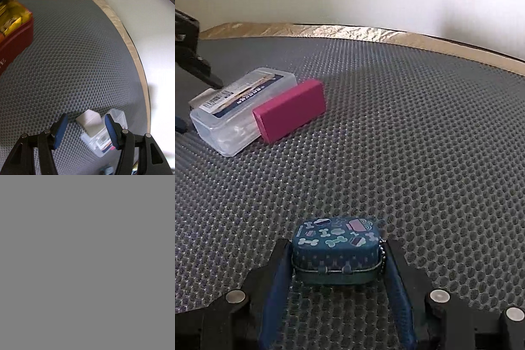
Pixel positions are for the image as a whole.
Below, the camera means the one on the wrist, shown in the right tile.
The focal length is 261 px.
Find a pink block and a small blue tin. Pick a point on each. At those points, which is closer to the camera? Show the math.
Pink block: at (291, 110), depth ≈ 20.5 cm
Small blue tin: at (334, 249), depth ≈ 10.2 cm
Comparison: 10.2 < 20.5
Closer: small blue tin
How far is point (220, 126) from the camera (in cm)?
18.0
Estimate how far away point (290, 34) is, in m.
0.413
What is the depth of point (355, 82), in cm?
25.6
